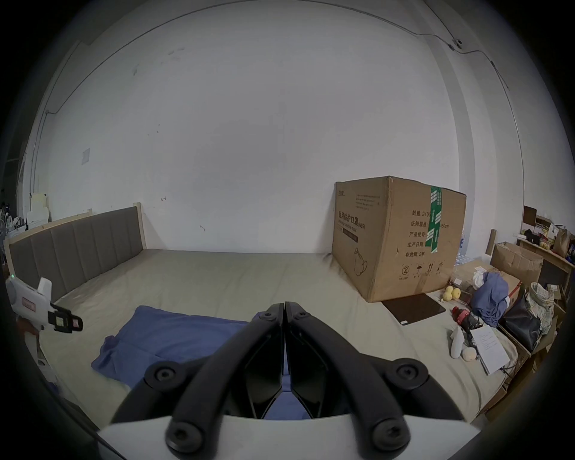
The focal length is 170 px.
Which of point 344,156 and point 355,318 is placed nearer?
point 355,318

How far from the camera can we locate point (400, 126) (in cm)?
99.3

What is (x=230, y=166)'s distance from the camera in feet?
3.369

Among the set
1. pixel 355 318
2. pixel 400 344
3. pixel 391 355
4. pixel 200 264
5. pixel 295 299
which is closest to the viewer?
pixel 391 355

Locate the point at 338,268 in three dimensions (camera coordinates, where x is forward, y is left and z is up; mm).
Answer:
(930, -290, -216)

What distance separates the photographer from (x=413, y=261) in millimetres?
563

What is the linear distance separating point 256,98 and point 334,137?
606 millimetres

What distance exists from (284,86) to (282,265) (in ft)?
3.938

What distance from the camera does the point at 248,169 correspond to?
40.96 inches

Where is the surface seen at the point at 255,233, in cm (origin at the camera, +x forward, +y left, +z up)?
(113.6, 21.7, -2.0)

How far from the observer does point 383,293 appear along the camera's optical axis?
59.5 centimetres

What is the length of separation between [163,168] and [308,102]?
1133 millimetres

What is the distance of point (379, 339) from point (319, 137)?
3.706ft

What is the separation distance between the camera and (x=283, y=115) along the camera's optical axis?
0.966 meters

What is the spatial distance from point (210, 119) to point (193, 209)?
0.652m

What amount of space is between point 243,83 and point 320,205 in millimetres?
1056

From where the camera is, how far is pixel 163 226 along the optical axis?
108.5cm

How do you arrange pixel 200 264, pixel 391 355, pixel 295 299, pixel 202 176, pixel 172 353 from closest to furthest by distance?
pixel 172 353 → pixel 391 355 → pixel 295 299 → pixel 200 264 → pixel 202 176

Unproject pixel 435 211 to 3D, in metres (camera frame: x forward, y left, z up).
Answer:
(0.519, -0.602, 0.078)

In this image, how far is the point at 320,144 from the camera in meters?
1.024

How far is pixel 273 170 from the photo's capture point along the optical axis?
1.051m

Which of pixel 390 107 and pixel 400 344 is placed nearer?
pixel 400 344

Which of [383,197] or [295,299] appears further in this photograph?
[295,299]
